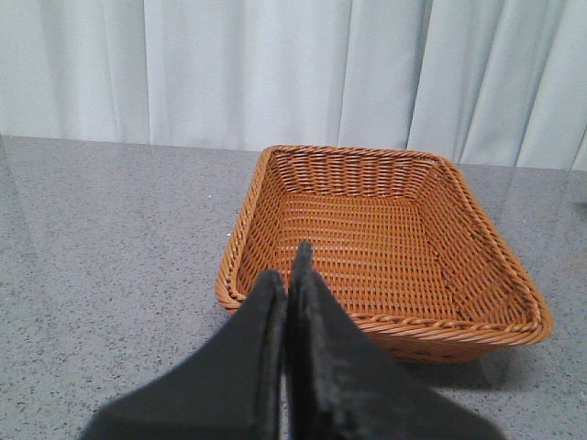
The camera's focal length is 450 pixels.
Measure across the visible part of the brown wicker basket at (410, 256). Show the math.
Real span ≈ 26.0 cm
Edges: (242, 207), (536, 290)
Span in the image = √((536 - 242)² + (290 - 207)²) = 305 px
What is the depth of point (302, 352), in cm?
8.3
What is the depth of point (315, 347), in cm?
7.4
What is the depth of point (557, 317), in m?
0.42
